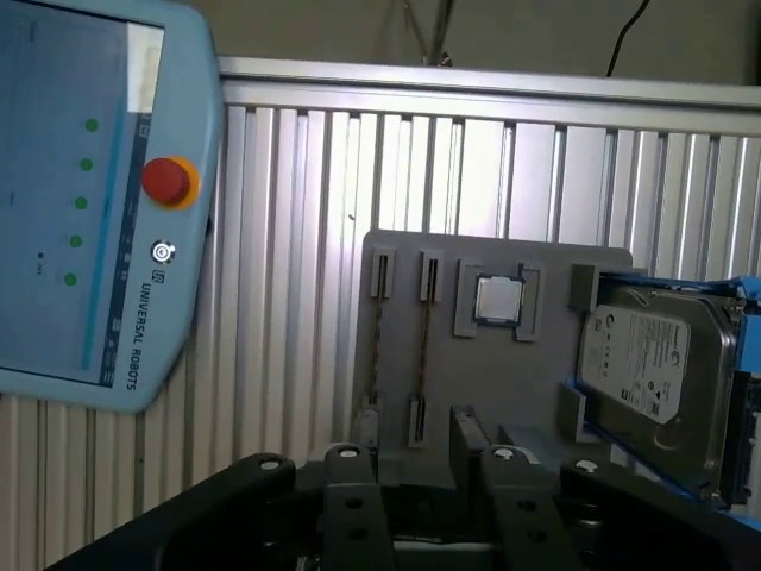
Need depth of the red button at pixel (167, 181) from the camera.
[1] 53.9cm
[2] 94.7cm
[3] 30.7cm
[3] 30.7cm
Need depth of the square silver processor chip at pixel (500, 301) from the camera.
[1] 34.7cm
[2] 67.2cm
[1] 34.7cm
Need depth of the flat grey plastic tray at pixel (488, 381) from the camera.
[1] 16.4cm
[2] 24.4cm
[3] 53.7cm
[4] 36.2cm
[4] 36.2cm
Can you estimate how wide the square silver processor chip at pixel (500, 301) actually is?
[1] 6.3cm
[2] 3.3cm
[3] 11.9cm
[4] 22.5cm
[2] 3.3cm
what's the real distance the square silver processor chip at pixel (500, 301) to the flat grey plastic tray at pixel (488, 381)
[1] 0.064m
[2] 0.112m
[1] 0.064m
